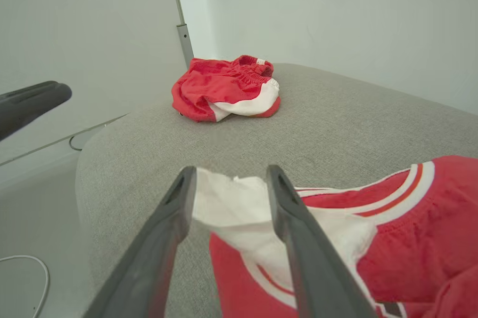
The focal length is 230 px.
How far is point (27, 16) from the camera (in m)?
0.673
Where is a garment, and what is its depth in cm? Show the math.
Pixel: (223, 88)
Edge pixels: (171, 92), (278, 85)
Span in the image = √((278 − 171)² + (92 − 85)²) = 107 px
Actual span ≈ 17.9 cm
Depth = focal length × actual span ÷ span in the image = 230 × 17.9 ÷ 107 = 38.5 cm
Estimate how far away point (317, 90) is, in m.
0.376
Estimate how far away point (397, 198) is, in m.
0.162
